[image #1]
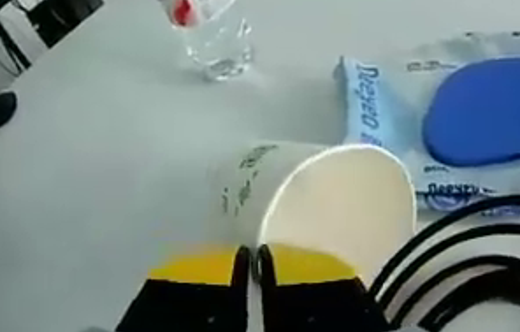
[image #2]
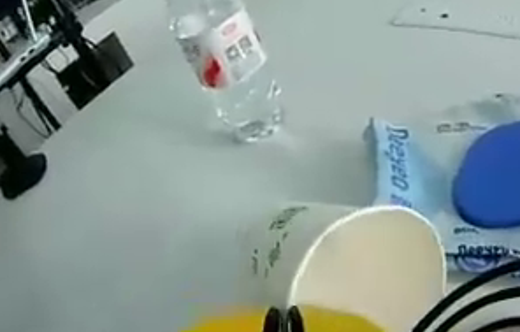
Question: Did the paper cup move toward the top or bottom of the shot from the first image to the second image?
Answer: bottom

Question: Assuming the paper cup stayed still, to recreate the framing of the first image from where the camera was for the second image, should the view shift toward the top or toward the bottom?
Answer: toward the bottom

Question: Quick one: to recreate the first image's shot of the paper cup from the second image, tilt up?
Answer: no

